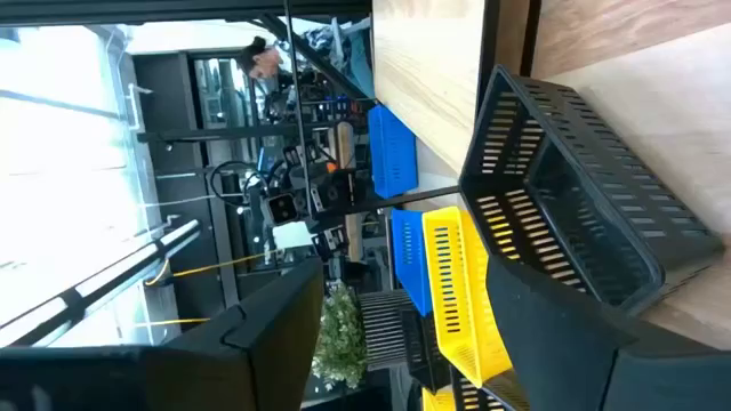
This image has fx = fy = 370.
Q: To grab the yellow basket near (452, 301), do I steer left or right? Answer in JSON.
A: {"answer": "right"}
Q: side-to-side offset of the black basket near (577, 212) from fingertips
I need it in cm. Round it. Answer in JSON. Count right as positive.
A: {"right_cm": 13}
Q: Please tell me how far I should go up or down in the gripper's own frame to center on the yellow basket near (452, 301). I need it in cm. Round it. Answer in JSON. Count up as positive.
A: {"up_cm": -18}
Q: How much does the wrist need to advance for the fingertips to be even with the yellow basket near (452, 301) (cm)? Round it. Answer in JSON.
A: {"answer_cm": 26}
